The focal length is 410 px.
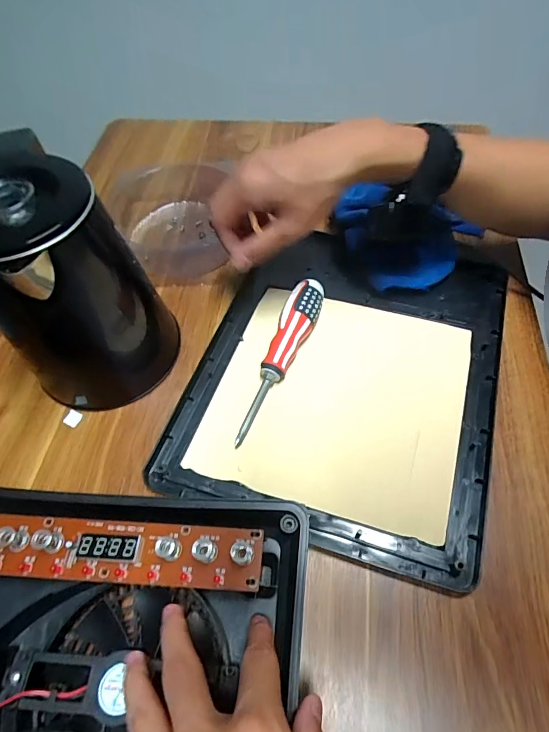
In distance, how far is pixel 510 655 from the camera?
0.264 meters

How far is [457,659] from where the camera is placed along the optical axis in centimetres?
26.7

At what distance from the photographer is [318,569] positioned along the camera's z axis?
0.307m

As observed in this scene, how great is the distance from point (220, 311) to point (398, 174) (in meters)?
0.220

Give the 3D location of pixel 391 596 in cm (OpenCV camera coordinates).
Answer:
(8.8, 17.4, 29.4)

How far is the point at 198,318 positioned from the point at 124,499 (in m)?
0.222

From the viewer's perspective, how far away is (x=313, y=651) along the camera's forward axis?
27.8 centimetres

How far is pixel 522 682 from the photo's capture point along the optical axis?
0.838 ft

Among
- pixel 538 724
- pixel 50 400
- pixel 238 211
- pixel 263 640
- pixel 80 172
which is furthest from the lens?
pixel 50 400

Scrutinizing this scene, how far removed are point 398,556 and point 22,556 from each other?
0.888 ft

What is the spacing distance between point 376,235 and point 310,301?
8.7 centimetres

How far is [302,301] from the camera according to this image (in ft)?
1.342

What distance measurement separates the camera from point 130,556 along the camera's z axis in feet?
0.888

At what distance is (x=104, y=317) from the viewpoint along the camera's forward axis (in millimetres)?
379

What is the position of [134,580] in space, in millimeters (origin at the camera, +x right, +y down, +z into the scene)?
(-93, 144, 269)

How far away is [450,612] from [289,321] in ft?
0.909

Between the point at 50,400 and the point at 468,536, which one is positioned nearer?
the point at 468,536

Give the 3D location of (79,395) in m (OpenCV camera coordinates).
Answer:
(-0.187, 0.029, 0.402)

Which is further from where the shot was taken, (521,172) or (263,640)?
(521,172)

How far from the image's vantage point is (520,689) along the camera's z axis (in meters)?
0.254

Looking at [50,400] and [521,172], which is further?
[50,400]

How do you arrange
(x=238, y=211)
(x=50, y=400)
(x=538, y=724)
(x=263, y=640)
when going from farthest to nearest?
(x=50, y=400) > (x=238, y=211) > (x=538, y=724) > (x=263, y=640)

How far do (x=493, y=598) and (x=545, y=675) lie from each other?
52mm
